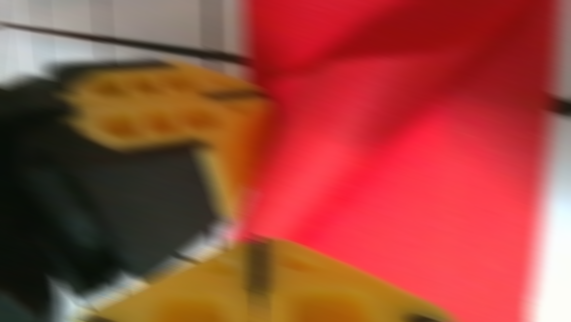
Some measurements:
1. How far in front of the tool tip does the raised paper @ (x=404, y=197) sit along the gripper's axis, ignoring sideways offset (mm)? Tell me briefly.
37 mm.
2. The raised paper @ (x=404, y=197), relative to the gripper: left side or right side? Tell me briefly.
Confirmed: right.
